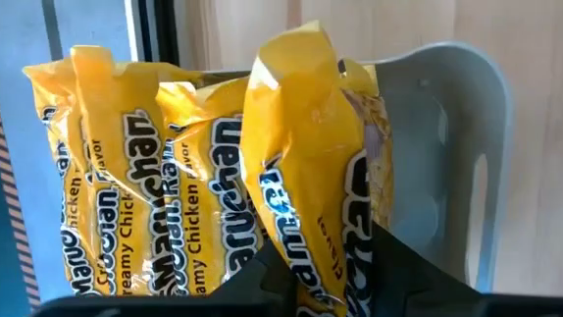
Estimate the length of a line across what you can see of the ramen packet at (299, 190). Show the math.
Real size ≈ 2.7 cm
Opposite edges: (251, 194), (367, 185)
Size in the image = √((367 - 251)² + (194 - 185)²) = 116 px
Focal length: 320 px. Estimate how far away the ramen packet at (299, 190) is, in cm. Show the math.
Distance from the camera = focal length × real size / size in the image = 320 × 2.7 / 116 = 7.4 cm
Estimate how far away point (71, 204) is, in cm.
13.8
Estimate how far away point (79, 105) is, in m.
0.129
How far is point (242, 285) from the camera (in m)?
0.061
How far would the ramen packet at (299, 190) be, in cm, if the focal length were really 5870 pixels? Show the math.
Distance from the camera = focal length × real size / size in the image = 5870 × 2.7 / 116 = 136.6 cm
